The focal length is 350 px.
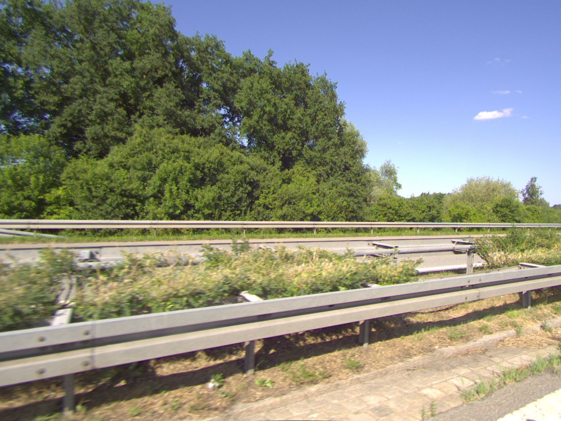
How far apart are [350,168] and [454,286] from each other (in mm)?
27232

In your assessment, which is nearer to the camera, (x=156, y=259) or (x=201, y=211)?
(x=156, y=259)

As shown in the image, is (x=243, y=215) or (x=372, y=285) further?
(x=243, y=215)

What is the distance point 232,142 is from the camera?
25.0m

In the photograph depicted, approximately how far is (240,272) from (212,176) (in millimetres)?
16236

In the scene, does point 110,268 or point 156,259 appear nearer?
point 110,268

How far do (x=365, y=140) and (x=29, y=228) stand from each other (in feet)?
102

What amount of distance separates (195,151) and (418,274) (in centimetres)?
1616

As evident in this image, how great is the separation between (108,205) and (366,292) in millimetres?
15397

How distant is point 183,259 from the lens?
12.0ft

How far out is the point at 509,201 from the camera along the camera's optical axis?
3601 centimetres

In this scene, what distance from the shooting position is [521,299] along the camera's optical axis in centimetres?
521

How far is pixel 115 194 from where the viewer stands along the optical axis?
633 inches

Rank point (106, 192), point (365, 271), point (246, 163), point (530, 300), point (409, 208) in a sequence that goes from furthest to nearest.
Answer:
point (409, 208)
point (246, 163)
point (106, 192)
point (530, 300)
point (365, 271)

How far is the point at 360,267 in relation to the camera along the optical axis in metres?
3.32

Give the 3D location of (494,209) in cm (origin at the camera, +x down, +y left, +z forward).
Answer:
(-5, -2298, 3579)

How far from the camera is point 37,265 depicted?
116 inches

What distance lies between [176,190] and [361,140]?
2575cm

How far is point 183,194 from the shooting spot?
57.5 ft

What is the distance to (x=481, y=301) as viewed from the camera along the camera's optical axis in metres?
5.13

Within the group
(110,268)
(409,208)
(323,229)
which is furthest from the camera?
(409,208)

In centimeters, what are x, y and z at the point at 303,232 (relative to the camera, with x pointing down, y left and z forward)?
(106, -120, 1762)

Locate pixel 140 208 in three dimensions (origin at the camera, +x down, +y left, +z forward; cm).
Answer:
(-8, 660, 1679)
